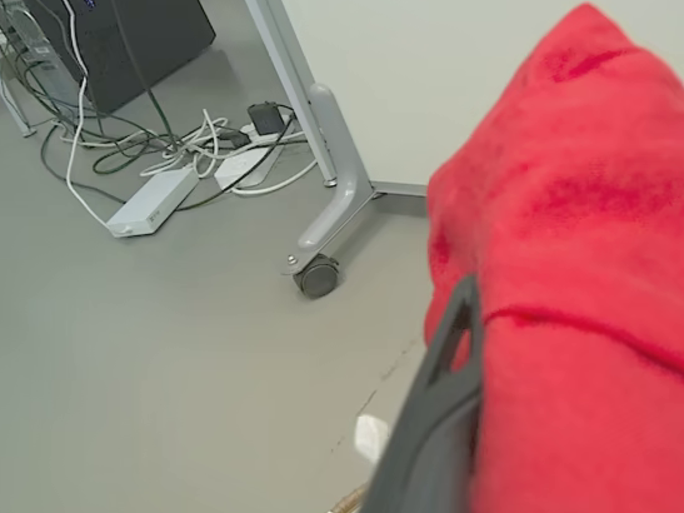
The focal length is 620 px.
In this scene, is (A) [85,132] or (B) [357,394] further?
(A) [85,132]

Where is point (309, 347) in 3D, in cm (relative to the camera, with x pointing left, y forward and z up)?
(4.2, 86.4, -12.4)

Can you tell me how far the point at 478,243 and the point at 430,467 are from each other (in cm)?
4.2

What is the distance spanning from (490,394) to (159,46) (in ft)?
7.386

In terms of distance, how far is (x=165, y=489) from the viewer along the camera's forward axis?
0.766 metres

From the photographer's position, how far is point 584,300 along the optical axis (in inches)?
2.80

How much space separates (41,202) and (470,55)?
3.991 ft

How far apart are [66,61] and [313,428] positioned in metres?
1.524

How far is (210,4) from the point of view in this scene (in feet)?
9.110

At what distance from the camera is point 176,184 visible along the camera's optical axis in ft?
4.501

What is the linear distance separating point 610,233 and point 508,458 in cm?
3.9

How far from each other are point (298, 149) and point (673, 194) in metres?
1.305

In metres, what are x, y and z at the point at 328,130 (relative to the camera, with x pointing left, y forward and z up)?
(0.019, 0.948, 0.187)

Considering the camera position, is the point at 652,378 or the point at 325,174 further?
the point at 325,174

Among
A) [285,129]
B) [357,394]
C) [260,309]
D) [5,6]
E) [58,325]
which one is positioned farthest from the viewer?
[5,6]

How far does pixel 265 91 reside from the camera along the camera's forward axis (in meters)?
1.747

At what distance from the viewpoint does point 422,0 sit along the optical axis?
72.1cm

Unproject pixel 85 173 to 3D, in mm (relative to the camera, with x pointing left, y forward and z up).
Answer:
(604, 1666, 200)

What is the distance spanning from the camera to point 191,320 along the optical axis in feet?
3.329

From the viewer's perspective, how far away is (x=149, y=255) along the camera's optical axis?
122.6 cm

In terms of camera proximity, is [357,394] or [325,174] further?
[325,174]

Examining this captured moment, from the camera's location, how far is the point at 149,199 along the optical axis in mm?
1349

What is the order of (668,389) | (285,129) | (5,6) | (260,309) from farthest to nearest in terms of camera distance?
(5,6), (285,129), (260,309), (668,389)
